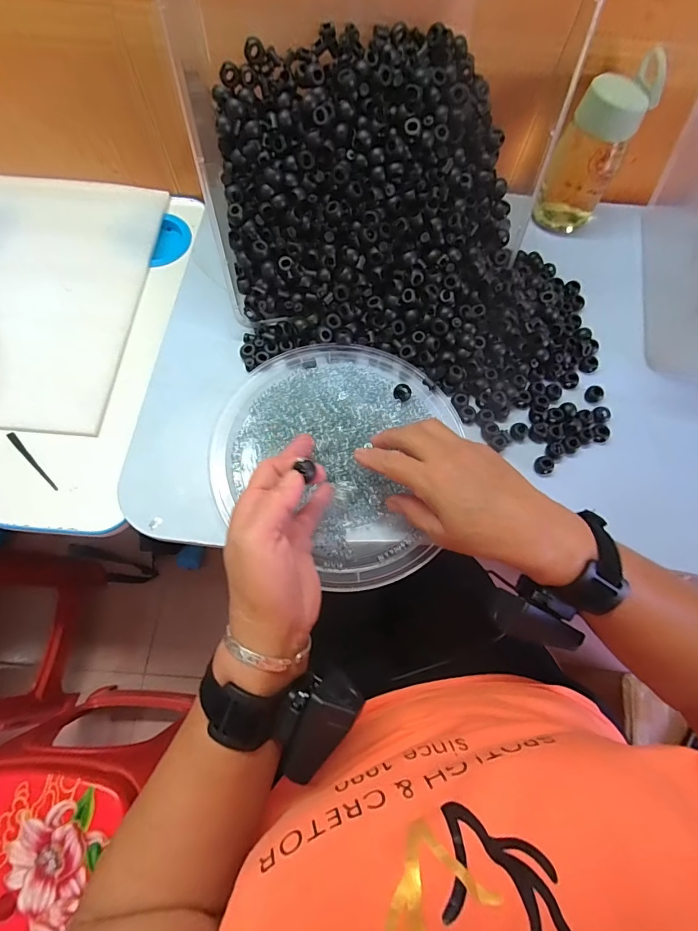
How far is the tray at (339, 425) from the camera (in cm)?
40.0
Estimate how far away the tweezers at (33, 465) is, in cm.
46.0
